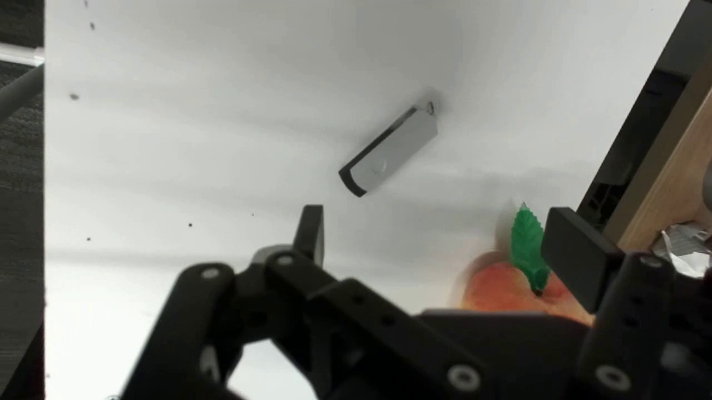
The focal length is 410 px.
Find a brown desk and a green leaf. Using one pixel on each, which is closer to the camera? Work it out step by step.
Brown desk: at (670, 188), depth ≈ 39.6 cm
Green leaf: at (528, 244), depth ≈ 23.5 cm
Comparison: 23.5 < 39.6
Closer: green leaf
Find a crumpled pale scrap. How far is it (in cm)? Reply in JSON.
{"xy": [687, 249], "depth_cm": 40.8}
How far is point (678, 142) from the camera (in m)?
0.373
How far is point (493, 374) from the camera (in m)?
0.072
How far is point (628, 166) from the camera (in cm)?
41.0
